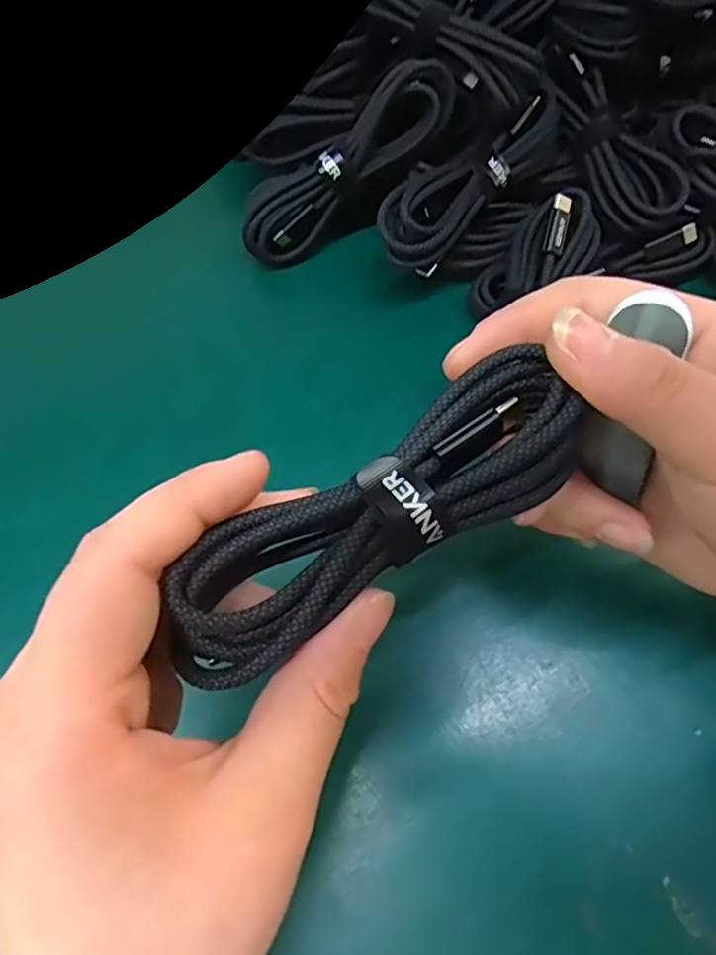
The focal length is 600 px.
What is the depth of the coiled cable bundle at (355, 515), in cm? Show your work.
Opposite edges: (167, 645), (574, 393)
True size ≈ 11.1 cm
Size in pixels = √((574 - 167)² + (645 - 393)²) = 479 px
Distance from the camera = focal length × true size / size in pixels = 600 × 11.1 / 479 = 13.9 cm
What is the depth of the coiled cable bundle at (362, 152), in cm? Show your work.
Opposite edges: (253, 257), (454, 82)
True size ≈ 12.6 cm
Size in pixels = √((454 - 253)² + (257 - 82)²) = 267 px
Distance from the camera = focal length × true size / size in pixels = 600 × 12.6 / 267 = 28.3 cm
